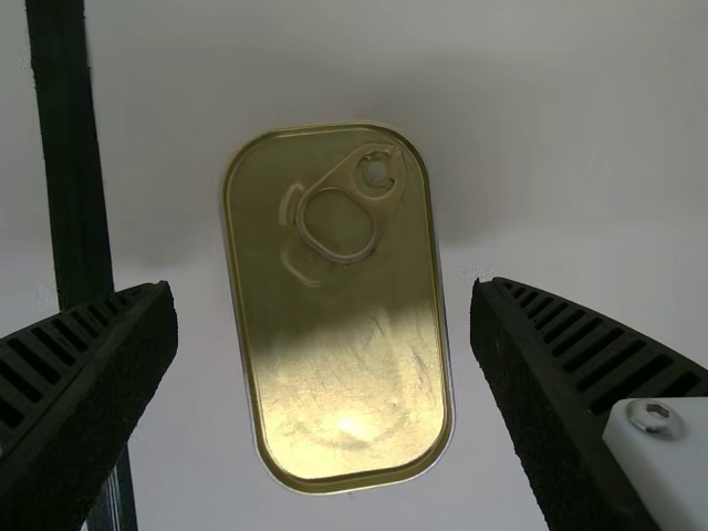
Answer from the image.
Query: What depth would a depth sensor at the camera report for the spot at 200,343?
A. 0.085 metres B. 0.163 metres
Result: B. 0.163 metres
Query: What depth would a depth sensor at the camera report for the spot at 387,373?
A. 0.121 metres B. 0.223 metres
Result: A. 0.121 metres
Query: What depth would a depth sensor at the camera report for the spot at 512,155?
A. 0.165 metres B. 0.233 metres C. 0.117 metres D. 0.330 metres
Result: A. 0.165 metres
